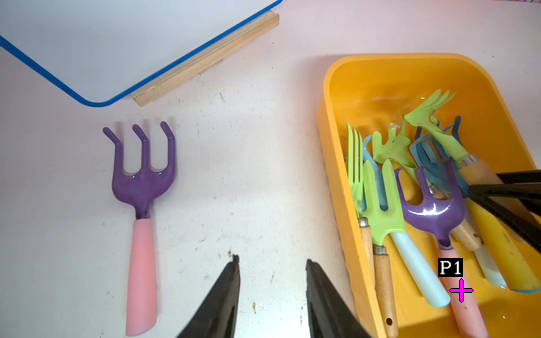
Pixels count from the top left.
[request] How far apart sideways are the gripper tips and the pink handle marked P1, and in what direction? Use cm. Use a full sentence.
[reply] Seen from the wrist camera, the pink handle marked P1 is offset from the fingertips by 22.5 cm right.
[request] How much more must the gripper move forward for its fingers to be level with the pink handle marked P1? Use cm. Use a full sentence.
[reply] Depth-wise, along the approach, the pink handle marked P1 lies in front of the fingers by 7.4 cm.
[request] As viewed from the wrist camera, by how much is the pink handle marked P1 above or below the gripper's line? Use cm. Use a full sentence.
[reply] Looking through the wrist camera, the vertical separation between the gripper's forward line and the pink handle marked P1 is 13.5 cm down.
